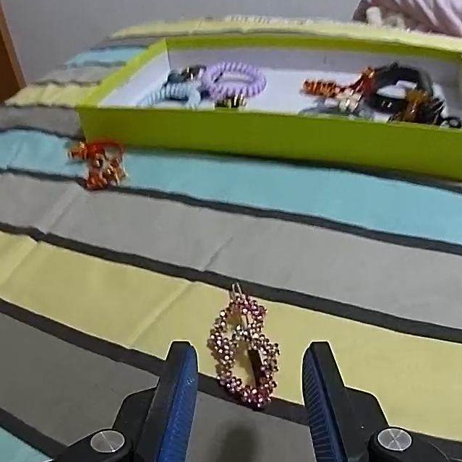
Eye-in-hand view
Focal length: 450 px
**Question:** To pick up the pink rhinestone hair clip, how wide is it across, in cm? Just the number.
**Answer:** 2.3

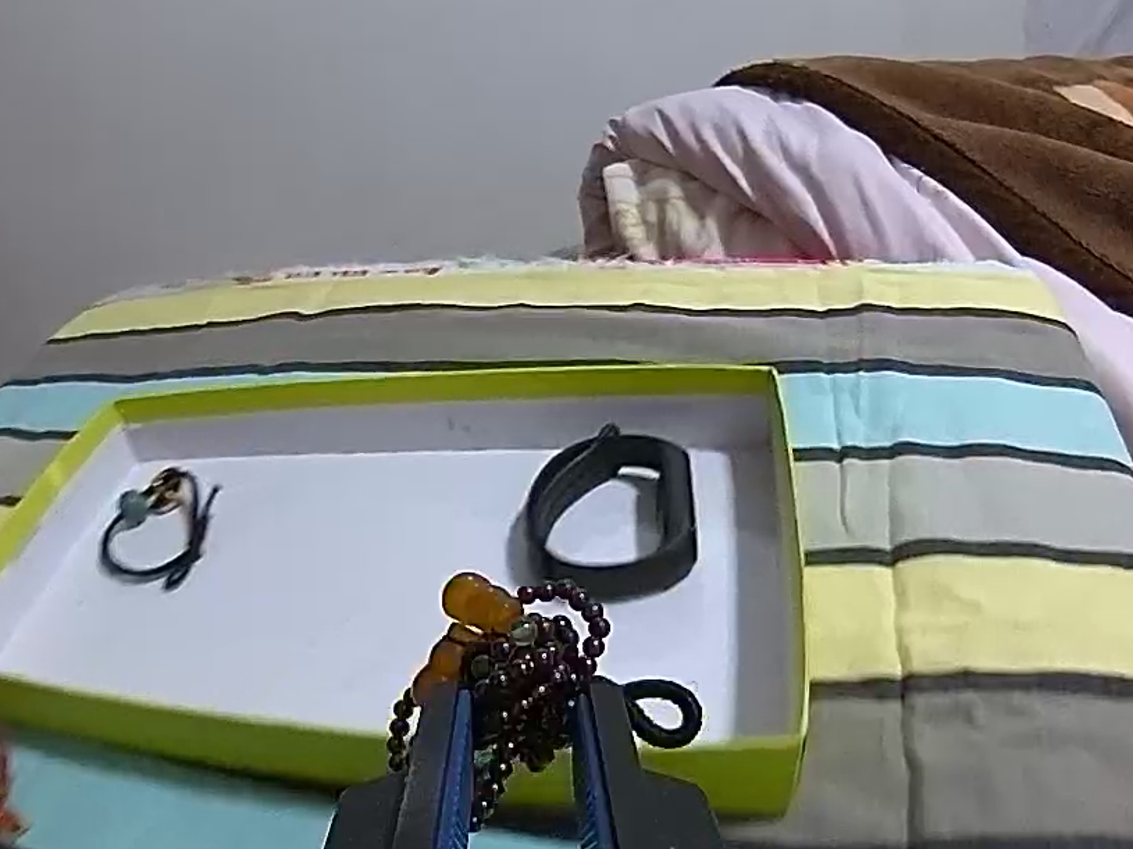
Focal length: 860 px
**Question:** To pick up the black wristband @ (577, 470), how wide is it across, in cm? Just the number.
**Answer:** 5.3

